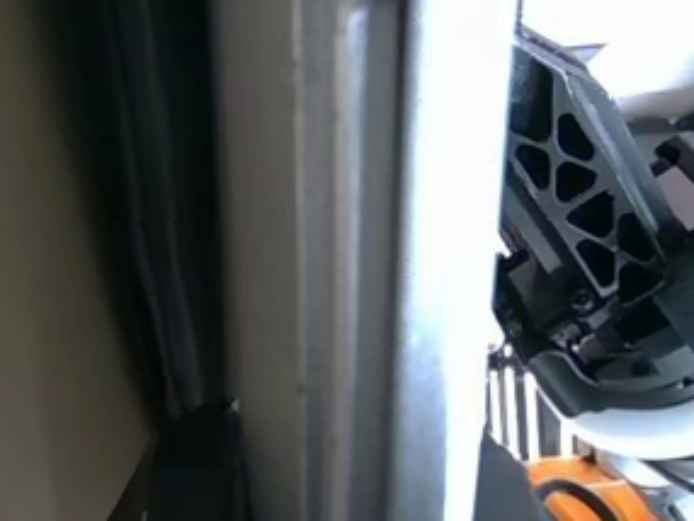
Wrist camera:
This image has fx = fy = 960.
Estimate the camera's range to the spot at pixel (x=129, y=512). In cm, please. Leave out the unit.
7.2
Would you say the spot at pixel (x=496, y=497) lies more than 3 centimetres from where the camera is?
yes
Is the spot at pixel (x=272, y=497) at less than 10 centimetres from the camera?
yes
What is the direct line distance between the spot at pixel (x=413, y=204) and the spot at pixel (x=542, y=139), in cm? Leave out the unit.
15.8
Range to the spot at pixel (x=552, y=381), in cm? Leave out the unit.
23.4
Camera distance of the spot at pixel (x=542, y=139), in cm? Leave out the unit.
20.8
